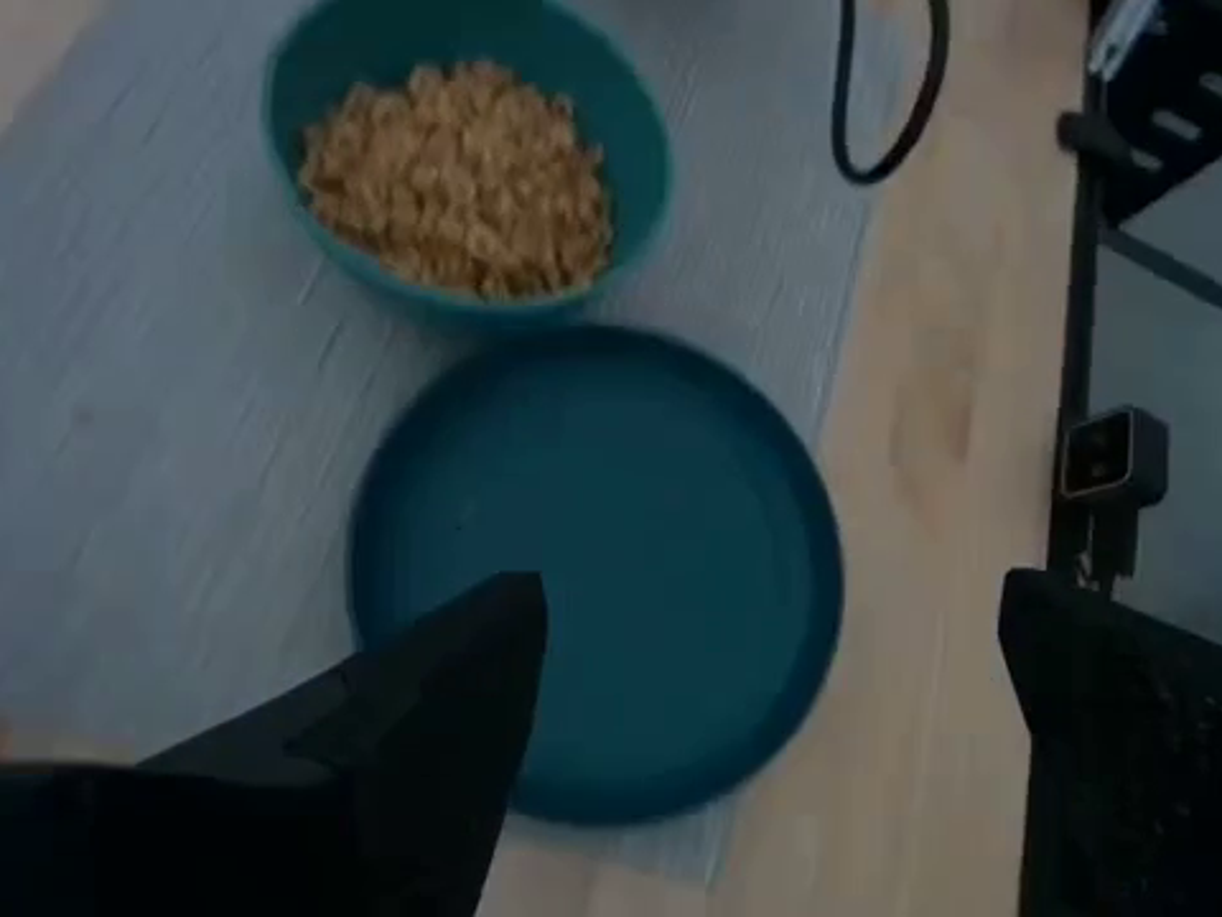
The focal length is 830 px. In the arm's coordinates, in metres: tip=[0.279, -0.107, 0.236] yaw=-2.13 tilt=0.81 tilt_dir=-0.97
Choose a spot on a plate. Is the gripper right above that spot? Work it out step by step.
Plate: pixel (594, 574)
Spot straight below the gripper: (498, 733)
Offset right in the picture ≈ 0.033 m
Offset up in the picture ≈ 0.063 m
Picture right, in the arm's axes = (cos(yaw), sin(yaw)) = (cos(-2.13), sin(-2.13)) = (-0.531, -0.848)
Picture up, in the arm's axes = (-sin(yaw), cos(yaw)) = (0.848, -0.531)
Move = offset right · picture right + offset up · picture up = 0.033 · (-0.531, -0.848) + 0.063 · (0.848, -0.531) = (0.036, -0.061) m
New position = tip + move = (0.279, -0.107) + (0.036, -0.061) = (0.315, -0.168) m
Distance to move = √(0.036² + (-0.061)²) = 0.071 m
Lined up (within 0.02 m)? 0.071 ≥ 0.02, so no
